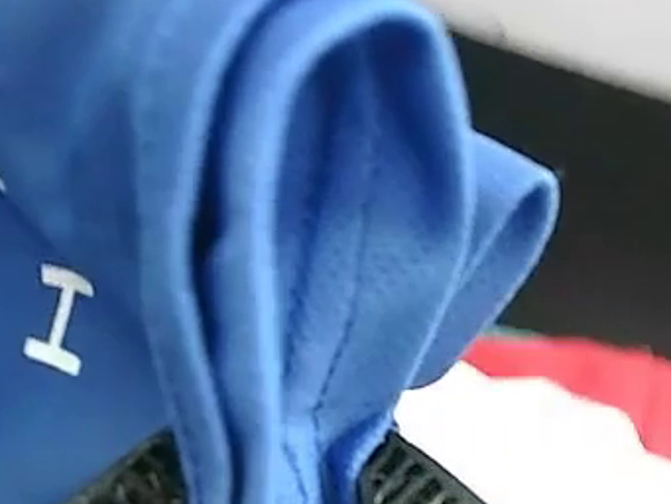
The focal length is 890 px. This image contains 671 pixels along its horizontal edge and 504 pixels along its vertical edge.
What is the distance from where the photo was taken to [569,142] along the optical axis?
1.297 feet

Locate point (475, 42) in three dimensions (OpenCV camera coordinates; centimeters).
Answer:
(6.1, -9.2, 40.0)

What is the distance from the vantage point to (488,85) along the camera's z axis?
1.286ft

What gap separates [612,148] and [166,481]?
33.3 centimetres

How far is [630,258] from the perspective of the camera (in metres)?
0.384

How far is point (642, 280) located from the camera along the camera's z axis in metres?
0.382

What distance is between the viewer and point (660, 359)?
371mm

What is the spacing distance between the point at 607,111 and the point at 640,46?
0.039 m

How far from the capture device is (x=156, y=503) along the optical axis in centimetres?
10.6

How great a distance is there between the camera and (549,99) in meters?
0.400

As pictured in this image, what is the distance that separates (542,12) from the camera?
1.344 feet

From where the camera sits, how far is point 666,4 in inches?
15.68

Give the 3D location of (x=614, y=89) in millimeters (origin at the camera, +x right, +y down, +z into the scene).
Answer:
(126, -73, 413)

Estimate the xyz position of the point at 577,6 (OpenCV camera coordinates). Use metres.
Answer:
(0.107, -0.108, 0.405)
